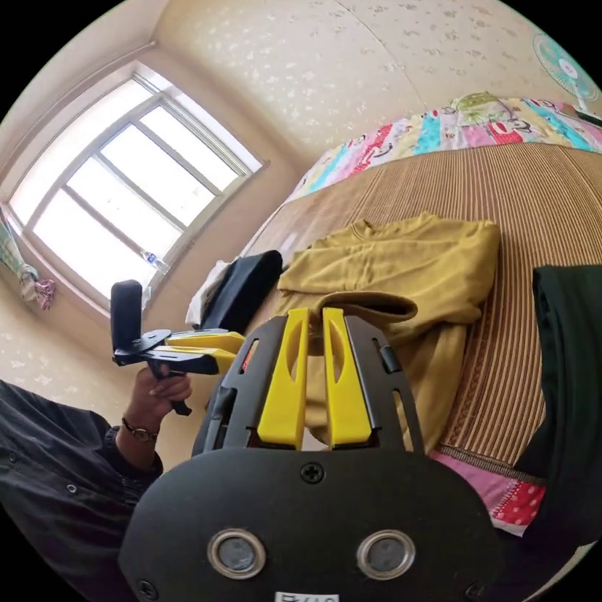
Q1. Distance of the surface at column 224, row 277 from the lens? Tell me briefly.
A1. 90.8 cm.

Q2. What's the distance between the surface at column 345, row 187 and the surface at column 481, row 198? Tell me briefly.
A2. About 65.6 cm.

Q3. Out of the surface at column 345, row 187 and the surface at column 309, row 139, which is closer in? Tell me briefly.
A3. Going with the surface at column 345, row 187.

